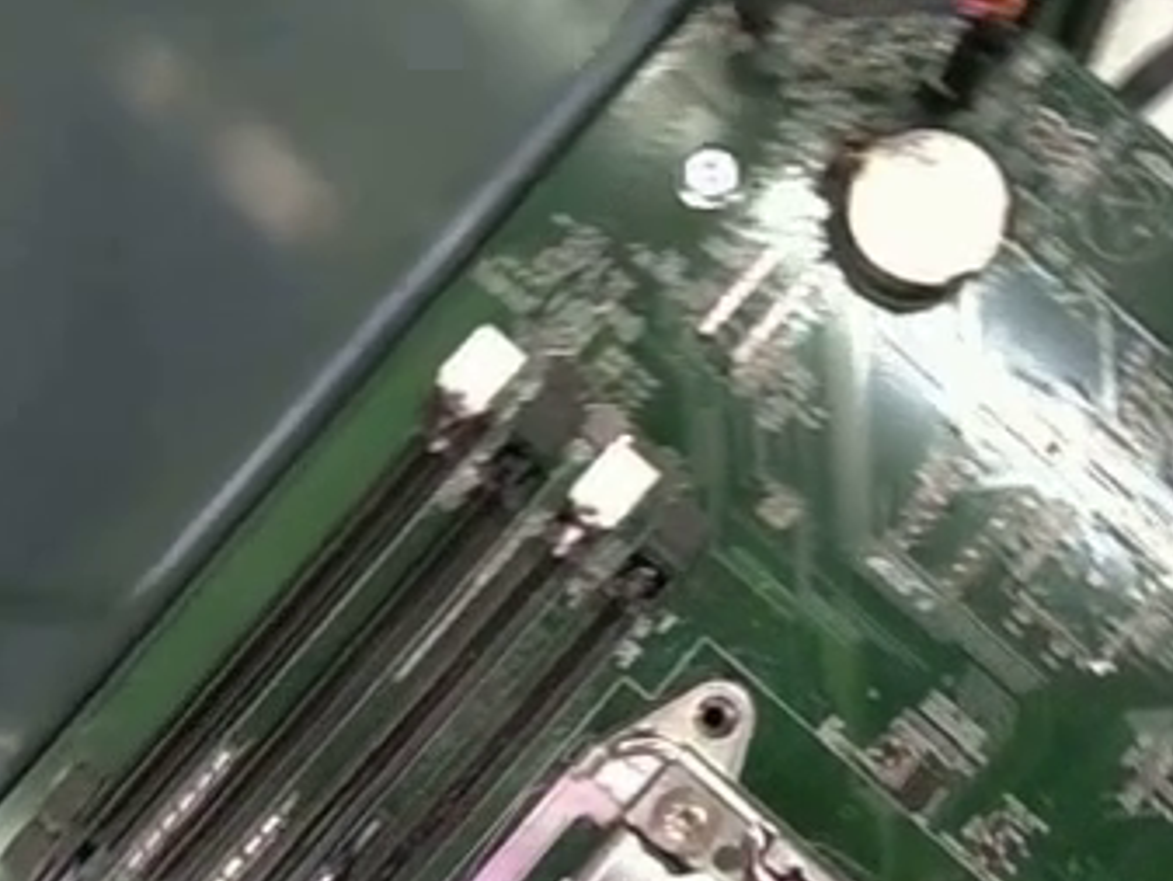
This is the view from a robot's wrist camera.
In an upside-down mirrored copy of this picture, flipped only top to bottom, which half holds the coin battery at (924,207): left or right?
right
Compared with the spot now at the image centre, does the coin battery at (924,207) slip out of the picture earlier or later when the camera turns right?
later
